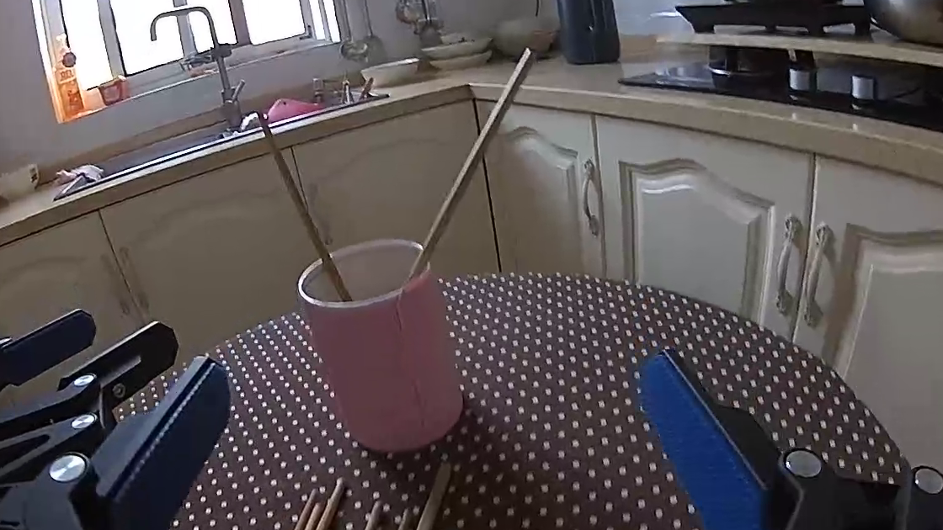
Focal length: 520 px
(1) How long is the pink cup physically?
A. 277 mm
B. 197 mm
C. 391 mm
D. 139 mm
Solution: D
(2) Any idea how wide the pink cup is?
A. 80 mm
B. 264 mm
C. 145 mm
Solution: A
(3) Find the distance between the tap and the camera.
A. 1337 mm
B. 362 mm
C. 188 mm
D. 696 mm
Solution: A
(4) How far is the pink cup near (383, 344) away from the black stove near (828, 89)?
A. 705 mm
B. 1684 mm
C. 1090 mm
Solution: A
